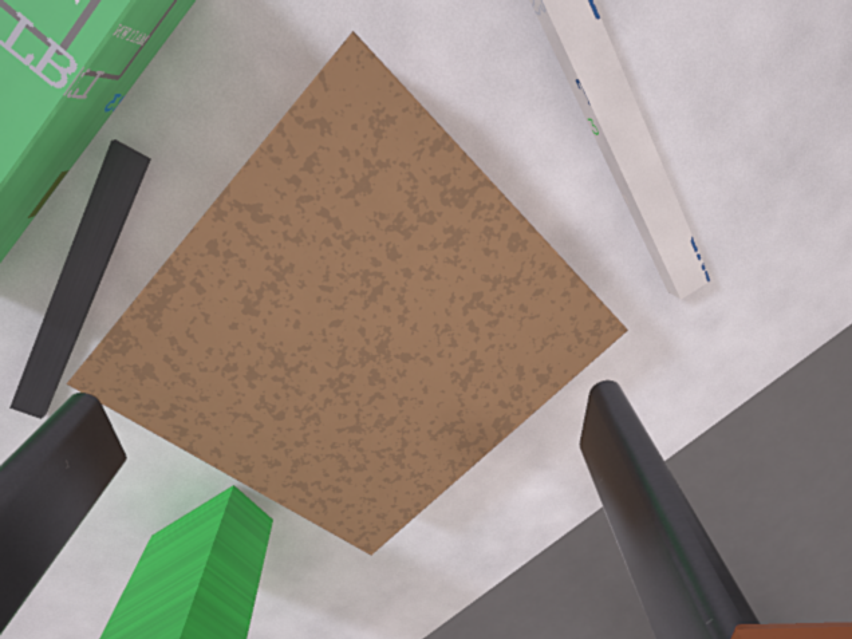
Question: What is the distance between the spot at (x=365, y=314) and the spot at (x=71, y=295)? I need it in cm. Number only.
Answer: 12.3

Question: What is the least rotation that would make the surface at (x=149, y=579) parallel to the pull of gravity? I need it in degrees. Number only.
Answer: 0

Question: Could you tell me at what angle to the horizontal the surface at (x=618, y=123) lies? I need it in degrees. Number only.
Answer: 0

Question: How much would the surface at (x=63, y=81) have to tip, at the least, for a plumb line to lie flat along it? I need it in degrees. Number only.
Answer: 89

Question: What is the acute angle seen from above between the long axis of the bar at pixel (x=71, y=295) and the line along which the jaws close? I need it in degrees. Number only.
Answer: 56

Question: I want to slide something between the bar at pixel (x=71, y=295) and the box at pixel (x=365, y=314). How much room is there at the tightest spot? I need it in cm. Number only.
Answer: 1.3

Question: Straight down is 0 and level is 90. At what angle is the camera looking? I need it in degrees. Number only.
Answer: 24

